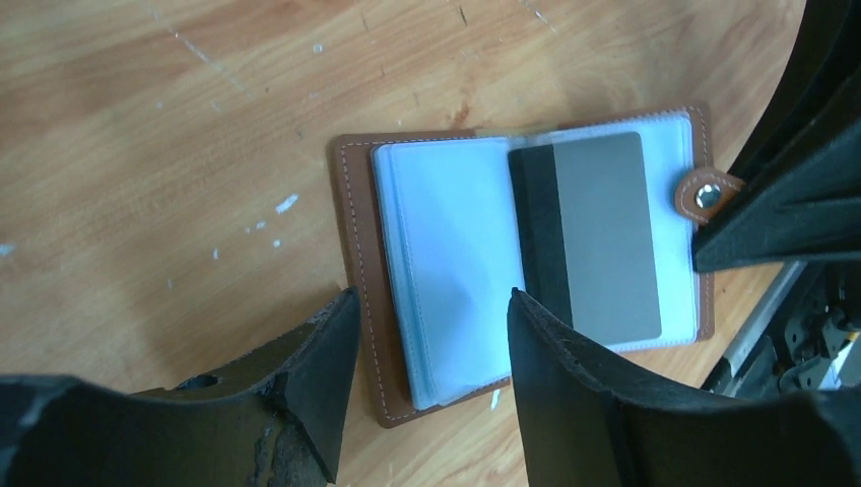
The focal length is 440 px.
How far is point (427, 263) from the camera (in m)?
0.159
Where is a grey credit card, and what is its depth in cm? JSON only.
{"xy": [578, 180], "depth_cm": 17.4}
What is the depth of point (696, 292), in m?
0.180
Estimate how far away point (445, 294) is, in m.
0.162
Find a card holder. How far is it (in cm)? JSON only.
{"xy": [396, 410], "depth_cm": 16.0}
